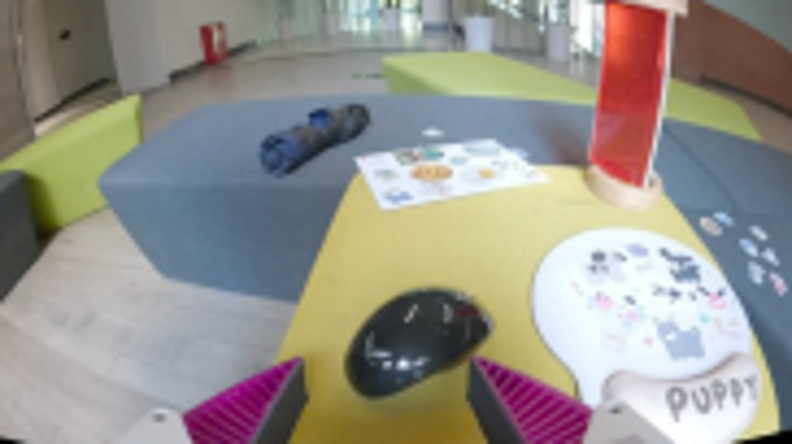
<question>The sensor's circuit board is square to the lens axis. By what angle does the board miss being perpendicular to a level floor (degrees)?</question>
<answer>34</answer>
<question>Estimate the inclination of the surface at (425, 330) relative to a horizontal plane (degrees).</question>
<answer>13</answer>
